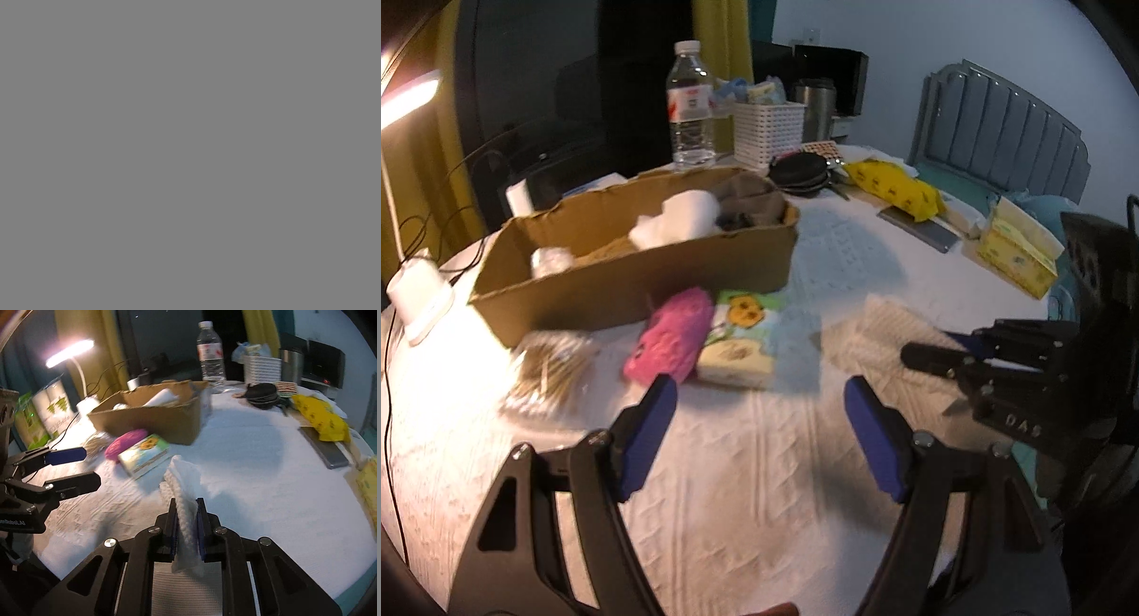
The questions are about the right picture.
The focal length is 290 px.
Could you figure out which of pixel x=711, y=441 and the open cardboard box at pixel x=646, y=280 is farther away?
open cardboard box at pixel x=646, y=280
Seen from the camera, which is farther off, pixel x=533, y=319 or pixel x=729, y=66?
pixel x=729, y=66
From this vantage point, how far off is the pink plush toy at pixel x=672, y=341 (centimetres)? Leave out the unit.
16.4
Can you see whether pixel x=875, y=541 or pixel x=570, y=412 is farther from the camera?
pixel x=570, y=412
